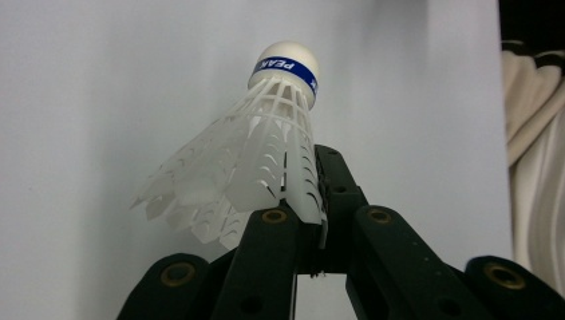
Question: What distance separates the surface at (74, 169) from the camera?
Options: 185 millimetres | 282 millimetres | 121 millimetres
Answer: 185 millimetres

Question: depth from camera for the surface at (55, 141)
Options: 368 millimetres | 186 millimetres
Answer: 186 millimetres

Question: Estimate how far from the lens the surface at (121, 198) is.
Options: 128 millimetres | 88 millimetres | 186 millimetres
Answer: 186 millimetres

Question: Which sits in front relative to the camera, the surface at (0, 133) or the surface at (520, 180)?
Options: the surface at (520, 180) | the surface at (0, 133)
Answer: the surface at (0, 133)

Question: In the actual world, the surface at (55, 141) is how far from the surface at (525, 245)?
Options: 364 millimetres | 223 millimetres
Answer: 364 millimetres

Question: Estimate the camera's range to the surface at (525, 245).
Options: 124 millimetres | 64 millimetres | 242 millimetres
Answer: 242 millimetres

